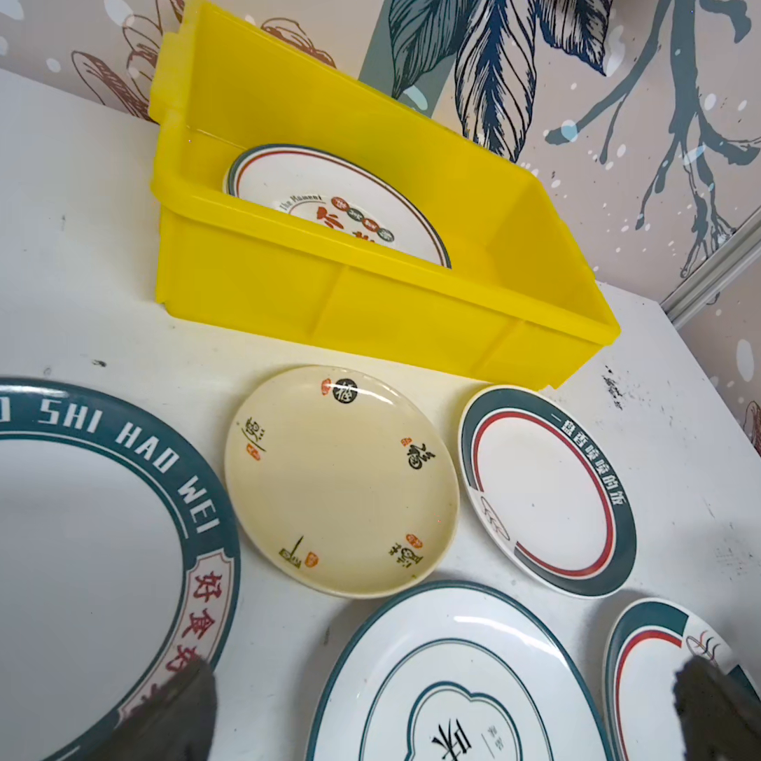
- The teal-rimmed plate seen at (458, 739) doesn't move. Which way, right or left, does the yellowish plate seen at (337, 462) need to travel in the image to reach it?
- Right
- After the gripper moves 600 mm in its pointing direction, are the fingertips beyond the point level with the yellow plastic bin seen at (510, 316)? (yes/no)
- Yes
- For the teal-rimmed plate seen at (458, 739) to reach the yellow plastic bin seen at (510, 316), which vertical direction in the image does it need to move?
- Up
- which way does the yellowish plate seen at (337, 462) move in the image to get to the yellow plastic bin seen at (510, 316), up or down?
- Up
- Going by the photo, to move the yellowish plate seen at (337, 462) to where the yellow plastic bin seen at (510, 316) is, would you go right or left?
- Right
